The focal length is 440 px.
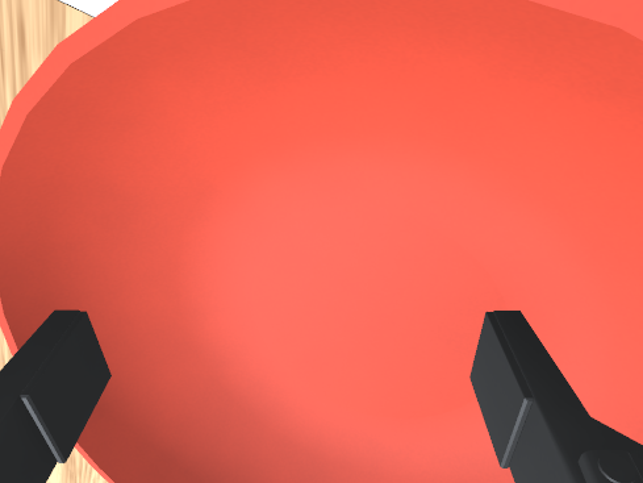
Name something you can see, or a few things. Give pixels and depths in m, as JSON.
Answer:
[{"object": "bowl", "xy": [332, 225], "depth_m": 0.110}]

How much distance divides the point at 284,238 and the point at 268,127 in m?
0.03

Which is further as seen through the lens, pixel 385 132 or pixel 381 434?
pixel 381 434

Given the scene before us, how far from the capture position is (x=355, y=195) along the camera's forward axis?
0.339 feet

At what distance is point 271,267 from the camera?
122 mm

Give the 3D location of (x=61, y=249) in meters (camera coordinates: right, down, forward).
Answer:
(-0.063, 0.002, 0.105)

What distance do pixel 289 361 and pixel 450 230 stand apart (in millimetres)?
68

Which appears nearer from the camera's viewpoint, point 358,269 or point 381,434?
point 358,269

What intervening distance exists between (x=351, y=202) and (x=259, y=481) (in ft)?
0.34

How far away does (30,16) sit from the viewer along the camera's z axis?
11.0 cm

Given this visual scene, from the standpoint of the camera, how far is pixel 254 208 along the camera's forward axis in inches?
4.46

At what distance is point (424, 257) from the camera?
10.6 centimetres

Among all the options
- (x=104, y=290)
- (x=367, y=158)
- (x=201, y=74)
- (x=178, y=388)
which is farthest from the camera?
(x=178, y=388)

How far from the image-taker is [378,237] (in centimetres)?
10.7

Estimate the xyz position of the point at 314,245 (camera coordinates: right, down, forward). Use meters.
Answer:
(-0.002, 0.001, 0.114)

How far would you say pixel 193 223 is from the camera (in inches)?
4.55

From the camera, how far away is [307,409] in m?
0.15

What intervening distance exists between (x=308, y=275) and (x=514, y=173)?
0.06m
